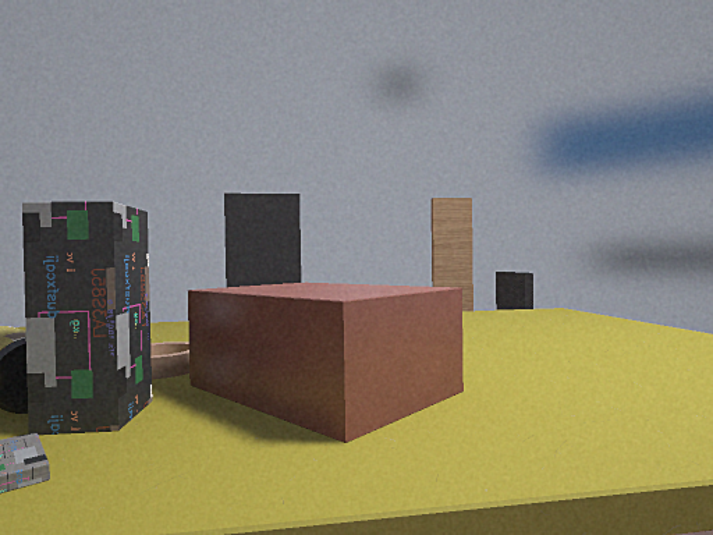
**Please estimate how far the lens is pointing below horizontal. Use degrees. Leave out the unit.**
1

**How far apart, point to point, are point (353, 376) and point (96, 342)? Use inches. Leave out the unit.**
8

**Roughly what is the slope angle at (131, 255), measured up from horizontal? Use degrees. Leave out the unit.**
90

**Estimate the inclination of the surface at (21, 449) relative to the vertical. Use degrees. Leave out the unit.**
90

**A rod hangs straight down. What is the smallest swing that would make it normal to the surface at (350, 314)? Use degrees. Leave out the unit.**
90

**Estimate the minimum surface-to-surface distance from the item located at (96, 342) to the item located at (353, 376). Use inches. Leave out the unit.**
2

